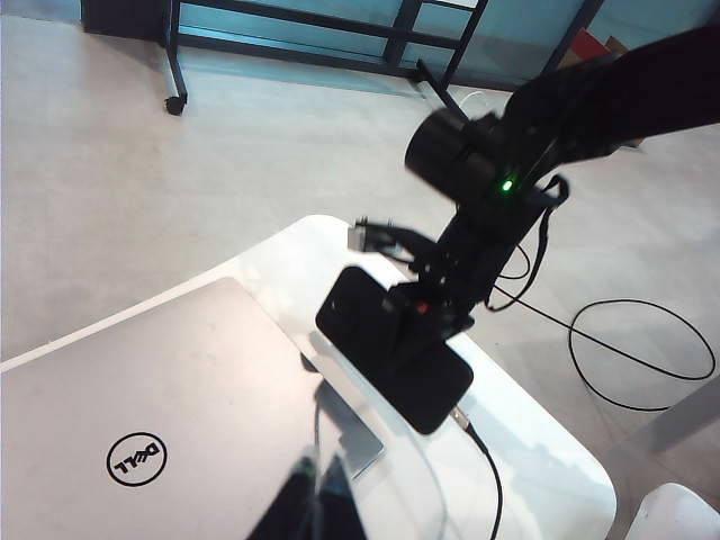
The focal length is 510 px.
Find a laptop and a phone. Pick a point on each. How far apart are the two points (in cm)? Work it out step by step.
Laptop: pixel (169, 395), depth ≈ 41.2 cm
Phone: pixel (433, 388), depth ≈ 45.4 cm
Difference across the image ≈ 21.8 cm
Depth difference = 45.4 − 41.2 = 4.2 cm
Distance = √(difference across the image² + depth difference²) = √(21.8² + 4.2²) = 22.2 cm
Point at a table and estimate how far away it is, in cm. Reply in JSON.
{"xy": [541, 450], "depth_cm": 51.9}
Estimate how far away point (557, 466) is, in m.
0.51
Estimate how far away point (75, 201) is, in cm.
142.1
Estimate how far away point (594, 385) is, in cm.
157.2
